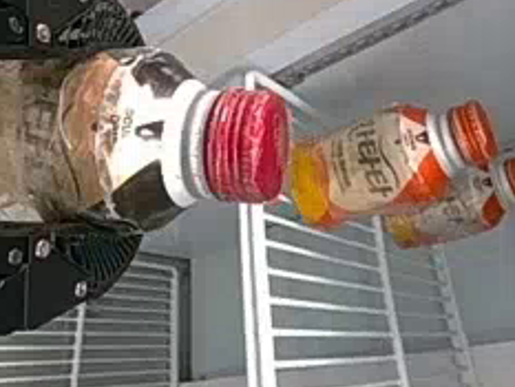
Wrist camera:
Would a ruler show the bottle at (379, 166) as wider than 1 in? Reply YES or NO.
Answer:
YES
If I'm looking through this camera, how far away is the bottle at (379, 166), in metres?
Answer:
around 0.290 m
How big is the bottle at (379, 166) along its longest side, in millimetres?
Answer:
around 131 mm
